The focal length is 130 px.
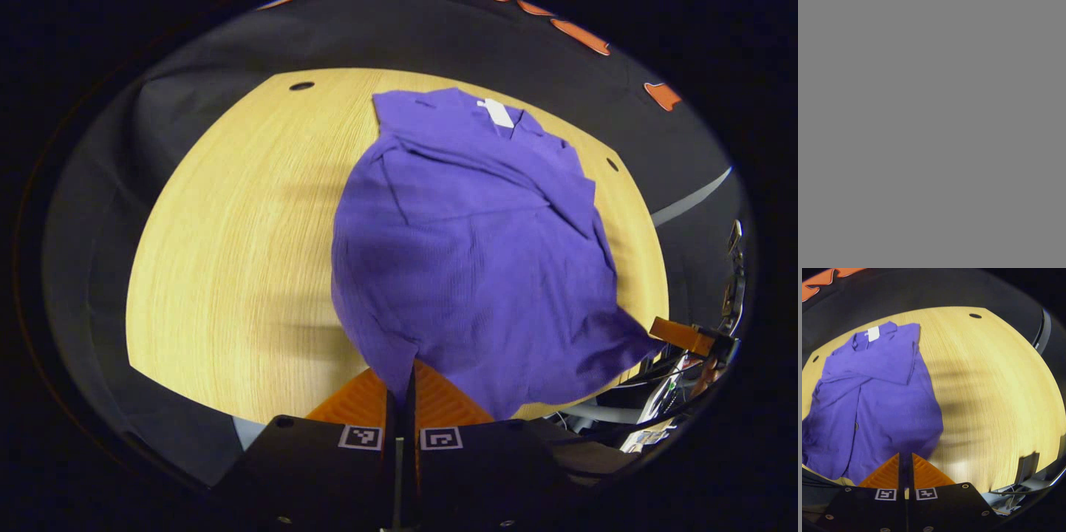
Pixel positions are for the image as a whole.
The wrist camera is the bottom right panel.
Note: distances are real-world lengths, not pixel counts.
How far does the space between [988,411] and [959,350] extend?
0.191m

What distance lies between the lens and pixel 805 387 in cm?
32.5

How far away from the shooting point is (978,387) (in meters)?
0.261

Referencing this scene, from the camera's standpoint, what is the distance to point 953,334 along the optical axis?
1.118 feet

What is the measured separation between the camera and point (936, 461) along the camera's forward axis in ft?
0.678

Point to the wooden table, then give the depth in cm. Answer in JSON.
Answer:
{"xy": [1001, 390], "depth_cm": 25.3}

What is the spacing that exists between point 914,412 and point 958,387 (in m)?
0.112

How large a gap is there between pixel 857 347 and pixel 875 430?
36.1 cm

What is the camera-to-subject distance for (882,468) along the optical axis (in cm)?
9.6

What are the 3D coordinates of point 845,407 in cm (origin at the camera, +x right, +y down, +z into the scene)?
(-21.0, 1.8, 24.5)

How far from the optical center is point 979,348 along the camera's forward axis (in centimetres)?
30.8

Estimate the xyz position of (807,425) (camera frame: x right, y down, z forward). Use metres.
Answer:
(-0.370, 0.085, 0.220)

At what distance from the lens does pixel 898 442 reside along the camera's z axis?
215 millimetres

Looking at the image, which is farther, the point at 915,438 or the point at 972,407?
the point at 972,407

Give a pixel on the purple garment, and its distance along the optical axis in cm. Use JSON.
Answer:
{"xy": [877, 398], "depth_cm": 25.3}

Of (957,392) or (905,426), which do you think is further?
(957,392)

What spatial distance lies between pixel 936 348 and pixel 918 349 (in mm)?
49

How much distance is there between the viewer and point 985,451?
0.681ft
